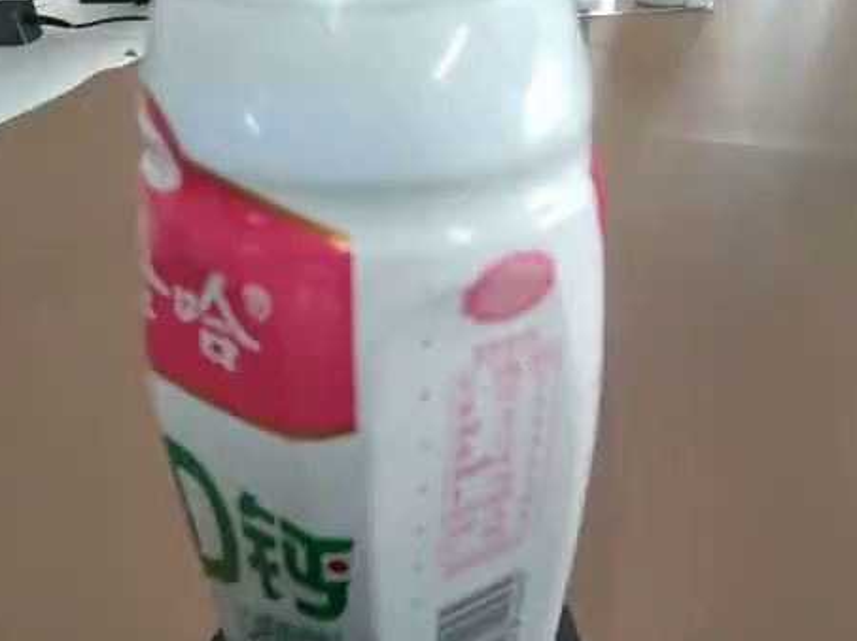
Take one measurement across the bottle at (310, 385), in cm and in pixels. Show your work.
True span ≈ 5.0 cm
Endpoints: (152, 385), (598, 385)
Apparent span = 598 - 152 = 446 px
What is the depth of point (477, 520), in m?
0.084
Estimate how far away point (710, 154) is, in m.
0.487
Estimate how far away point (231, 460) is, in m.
0.078
